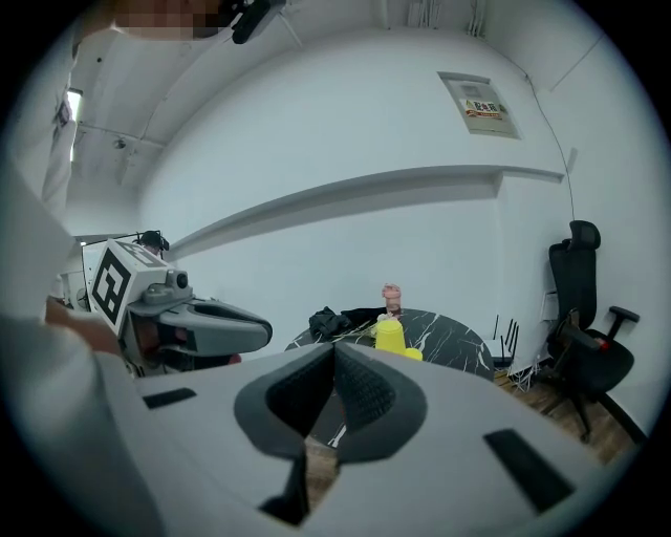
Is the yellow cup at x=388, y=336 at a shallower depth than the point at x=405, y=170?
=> yes
